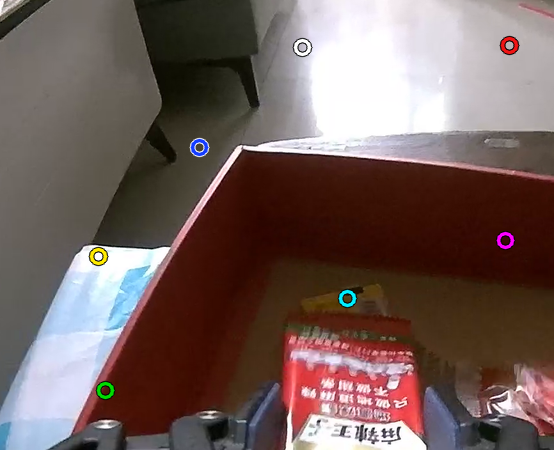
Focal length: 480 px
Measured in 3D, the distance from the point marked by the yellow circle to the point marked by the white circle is 957 millimetres.
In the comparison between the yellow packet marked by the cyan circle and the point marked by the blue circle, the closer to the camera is the yellow packet marked by the cyan circle.
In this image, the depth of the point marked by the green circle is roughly 151 millimetres.
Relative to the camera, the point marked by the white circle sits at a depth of 1132 millimetres.
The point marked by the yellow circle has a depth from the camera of 313 millimetres.
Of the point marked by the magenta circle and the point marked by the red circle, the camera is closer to the point marked by the magenta circle.
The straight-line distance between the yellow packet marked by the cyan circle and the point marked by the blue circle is 652 millimetres.
